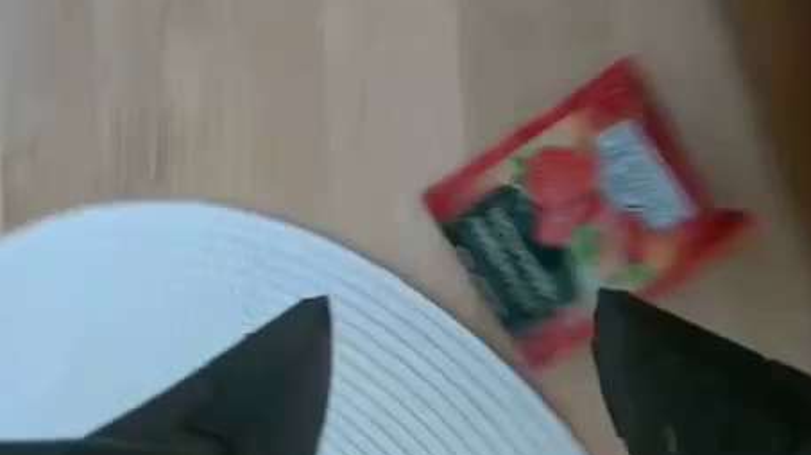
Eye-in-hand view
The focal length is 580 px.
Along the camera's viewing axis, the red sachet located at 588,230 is 17.7cm out.
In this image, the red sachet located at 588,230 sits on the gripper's right.
